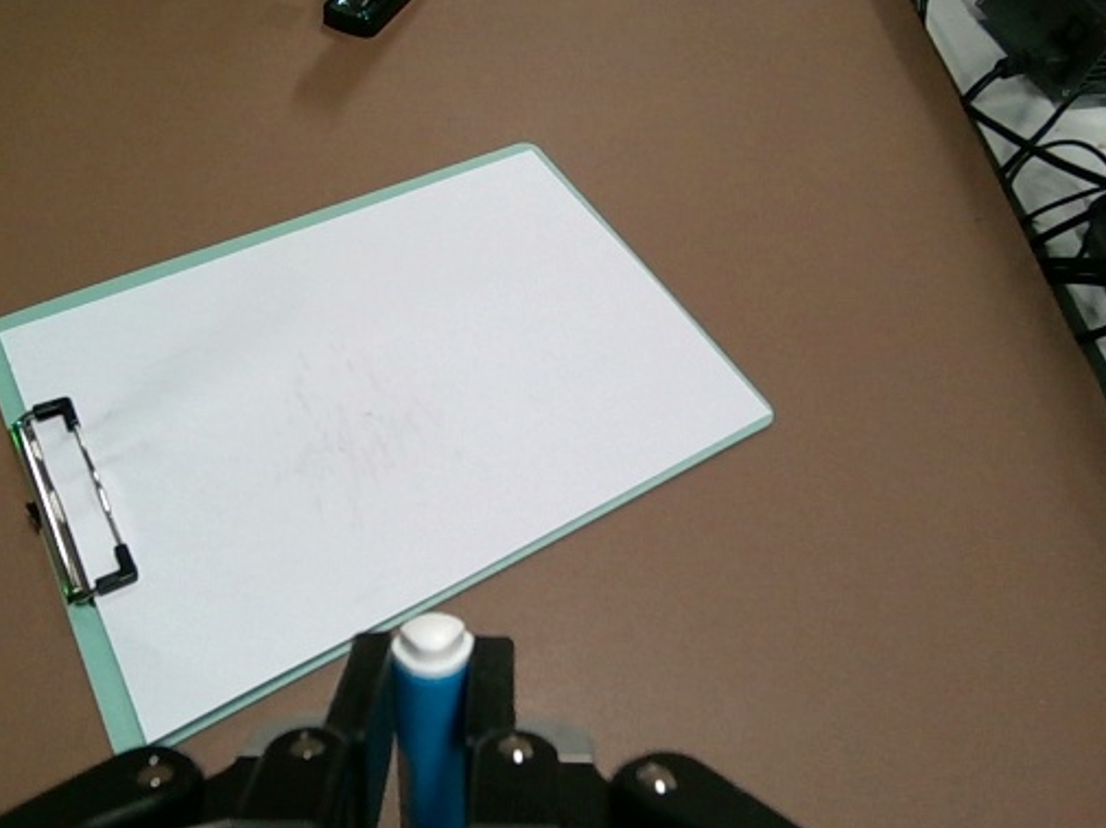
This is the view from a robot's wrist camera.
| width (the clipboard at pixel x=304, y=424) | 0.308 m. |
